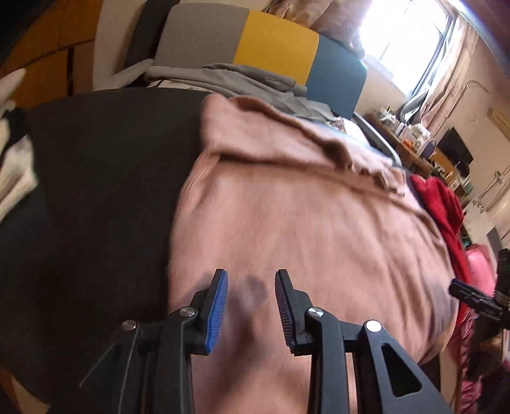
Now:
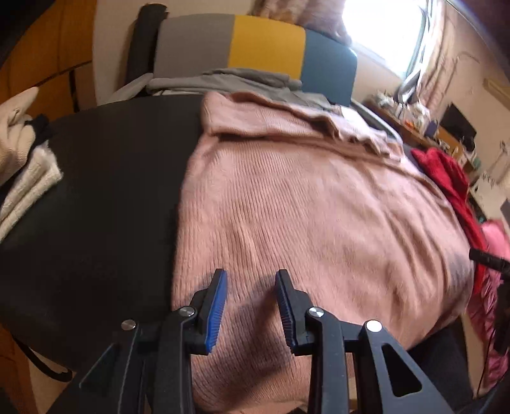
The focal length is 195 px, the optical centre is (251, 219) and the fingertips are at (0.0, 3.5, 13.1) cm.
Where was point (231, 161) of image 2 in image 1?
[232, 193]
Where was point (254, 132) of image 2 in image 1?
[259, 155]
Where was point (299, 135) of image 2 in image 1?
[309, 163]
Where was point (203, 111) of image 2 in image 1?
[204, 120]
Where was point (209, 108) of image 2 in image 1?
[211, 117]
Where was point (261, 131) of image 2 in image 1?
[267, 154]
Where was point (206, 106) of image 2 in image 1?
[207, 114]
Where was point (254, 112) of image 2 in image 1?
[260, 126]
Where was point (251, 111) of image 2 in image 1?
[258, 124]
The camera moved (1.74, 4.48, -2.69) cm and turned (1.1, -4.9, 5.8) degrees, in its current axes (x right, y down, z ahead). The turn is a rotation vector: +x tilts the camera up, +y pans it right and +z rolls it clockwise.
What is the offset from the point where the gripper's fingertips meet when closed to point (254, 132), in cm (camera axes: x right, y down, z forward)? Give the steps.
In image 1: (259, 155)
Lens distortion: too large to triangulate
Depth ≈ 23.7 cm
Right of the camera ≈ 0.4 cm
Down from the camera ≈ -11.5 cm
Offset = (right, down, depth) - fingertips = (0.4, -11.5, 23.7) - (0.0, 3.5, 13.1) = (0.4, -15.0, 10.6) cm
Between the fingers? no
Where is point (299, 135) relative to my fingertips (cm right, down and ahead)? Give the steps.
In image 1: (309, 163)
Lens distortion: too large to triangulate
Depth ≈ 25.5 cm
Right of the camera ≈ 6.8 cm
Down from the camera ≈ -12.1 cm
Offset = (right, down, depth) - fingertips = (6.8, -12.1, 25.5) - (0.0, 3.5, 13.1) = (6.8, -15.6, 12.4) cm
Between the fingers? no
